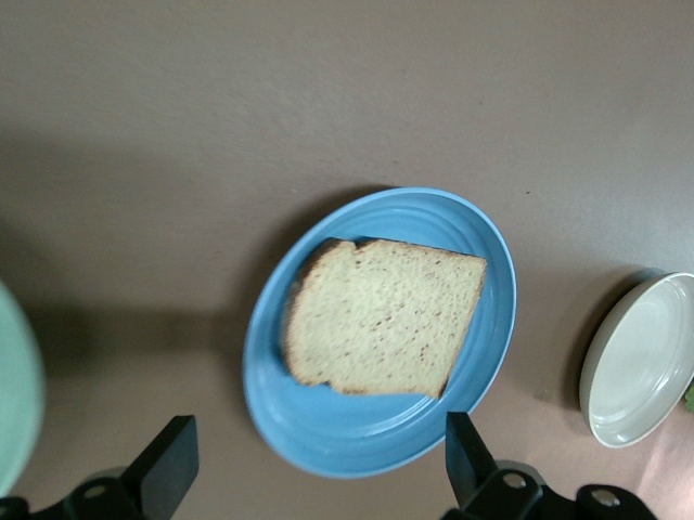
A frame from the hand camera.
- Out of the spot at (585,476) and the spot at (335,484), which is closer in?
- The spot at (335,484)
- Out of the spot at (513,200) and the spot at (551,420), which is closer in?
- The spot at (513,200)
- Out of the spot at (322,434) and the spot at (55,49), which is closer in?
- The spot at (55,49)
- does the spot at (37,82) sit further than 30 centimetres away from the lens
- Nope
